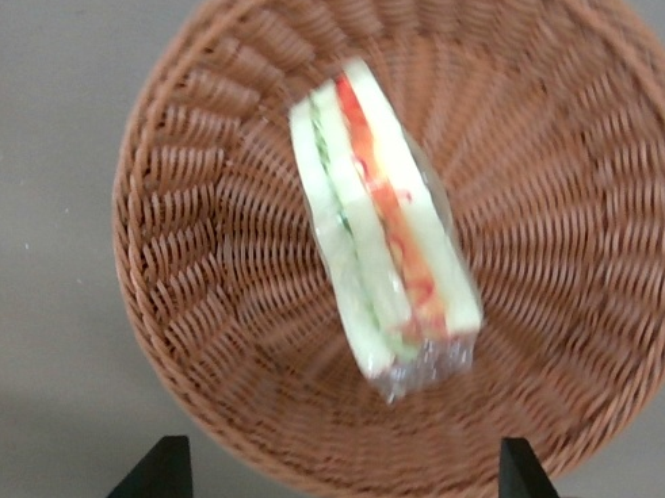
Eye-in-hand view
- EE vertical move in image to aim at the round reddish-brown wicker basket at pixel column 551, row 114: Up
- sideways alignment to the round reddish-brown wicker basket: Right: 9.8 centimeters
